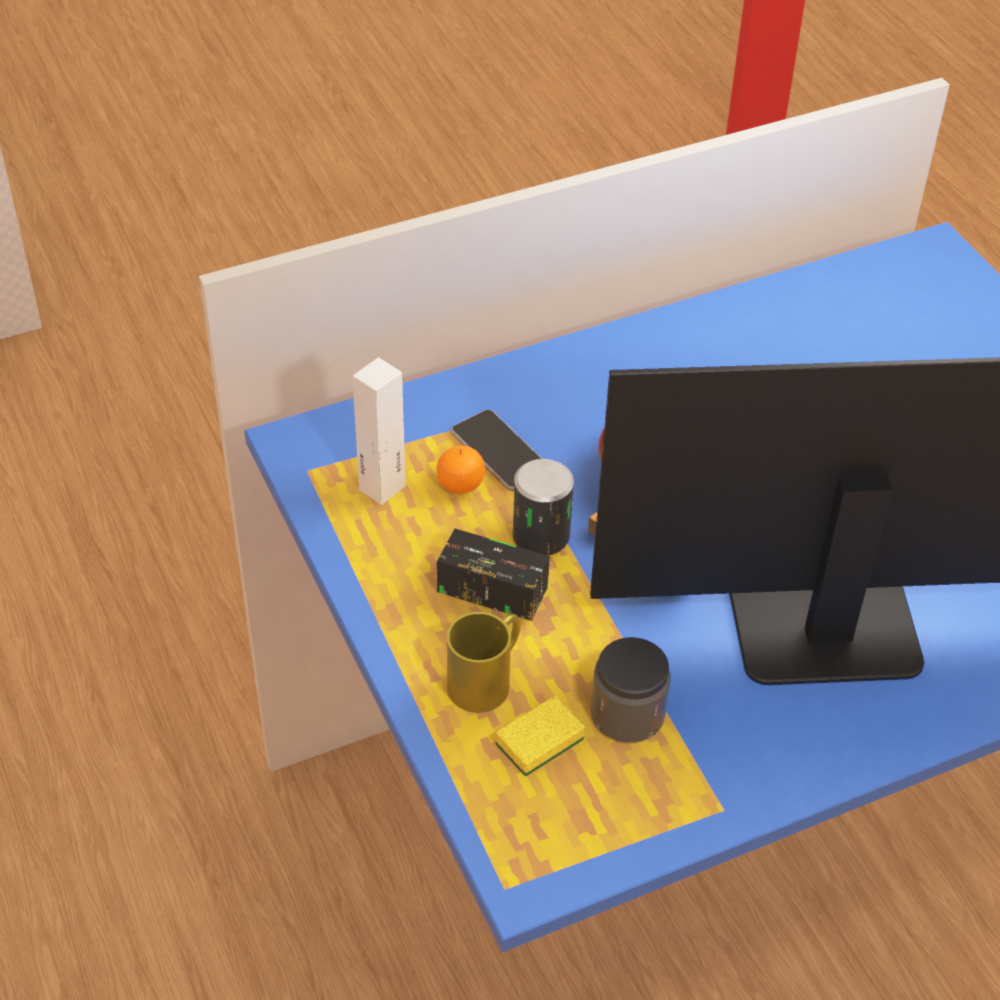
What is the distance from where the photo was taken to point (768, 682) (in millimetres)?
2100

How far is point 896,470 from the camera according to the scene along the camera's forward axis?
1.960 meters

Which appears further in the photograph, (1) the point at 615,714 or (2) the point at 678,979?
(2) the point at 678,979

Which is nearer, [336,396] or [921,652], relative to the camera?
[921,652]

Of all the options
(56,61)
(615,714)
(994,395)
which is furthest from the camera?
(56,61)

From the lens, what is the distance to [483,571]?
214.1cm

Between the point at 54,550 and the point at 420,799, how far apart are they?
3.064ft

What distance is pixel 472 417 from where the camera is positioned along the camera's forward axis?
94.42 inches

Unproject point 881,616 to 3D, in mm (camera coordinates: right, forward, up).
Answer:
(473, 2169, -144)

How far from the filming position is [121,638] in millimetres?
3308

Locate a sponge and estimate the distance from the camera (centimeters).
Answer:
(540, 735), 201.8 centimeters

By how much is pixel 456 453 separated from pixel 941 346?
754 millimetres

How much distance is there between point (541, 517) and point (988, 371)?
0.590 meters

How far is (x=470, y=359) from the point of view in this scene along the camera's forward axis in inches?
102.38

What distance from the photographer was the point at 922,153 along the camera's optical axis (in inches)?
106.91

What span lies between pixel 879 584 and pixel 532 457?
0.504 metres

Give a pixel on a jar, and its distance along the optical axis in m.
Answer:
[630, 690], 1.975 m

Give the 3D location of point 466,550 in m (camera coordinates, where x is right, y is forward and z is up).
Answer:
(-0.041, 2.164, -0.062)

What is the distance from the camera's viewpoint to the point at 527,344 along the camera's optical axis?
2631mm
